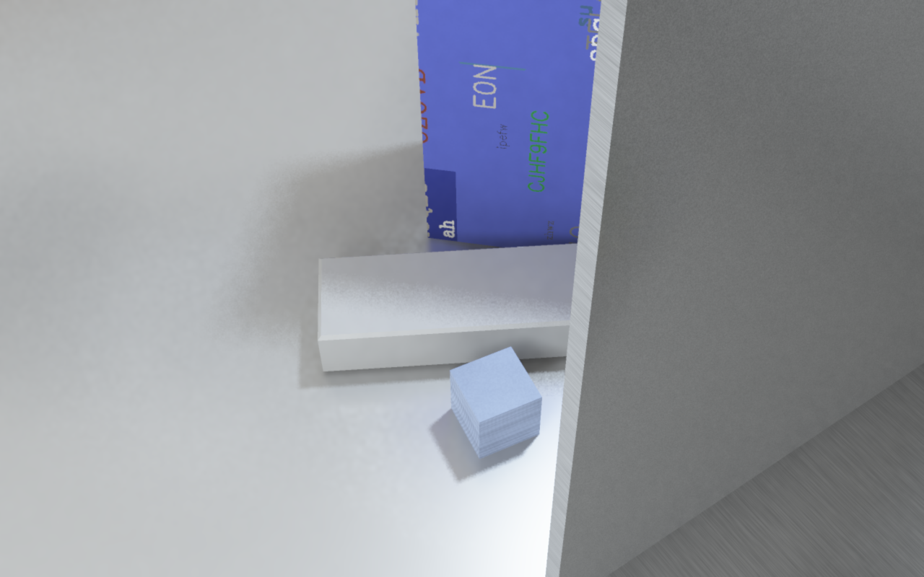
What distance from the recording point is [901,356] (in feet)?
1.385

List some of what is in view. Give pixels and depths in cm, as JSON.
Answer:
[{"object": "block", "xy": [444, 306], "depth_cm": 44.5}]

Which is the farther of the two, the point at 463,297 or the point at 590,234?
the point at 463,297

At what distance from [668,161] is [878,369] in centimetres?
21.7

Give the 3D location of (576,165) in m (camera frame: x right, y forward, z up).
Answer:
(0.044, 0.448, 0.047)

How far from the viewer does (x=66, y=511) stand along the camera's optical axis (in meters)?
0.417

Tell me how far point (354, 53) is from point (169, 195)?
0.403 ft

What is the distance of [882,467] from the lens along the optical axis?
417 millimetres

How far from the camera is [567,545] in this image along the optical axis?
1.148ft

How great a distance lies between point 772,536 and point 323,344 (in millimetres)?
176

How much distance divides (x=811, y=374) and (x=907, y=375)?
3.39 inches

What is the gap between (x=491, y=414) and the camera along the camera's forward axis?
0.411 meters

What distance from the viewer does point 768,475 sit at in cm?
41.5

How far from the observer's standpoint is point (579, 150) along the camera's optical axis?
1.448 ft

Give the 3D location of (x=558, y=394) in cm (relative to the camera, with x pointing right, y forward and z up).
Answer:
(3.7, 44.6, -4.1)

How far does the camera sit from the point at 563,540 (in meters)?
0.345

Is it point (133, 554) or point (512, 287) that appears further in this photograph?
point (512, 287)

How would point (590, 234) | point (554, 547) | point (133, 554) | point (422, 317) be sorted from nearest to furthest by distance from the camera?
point (590, 234) < point (554, 547) < point (133, 554) < point (422, 317)
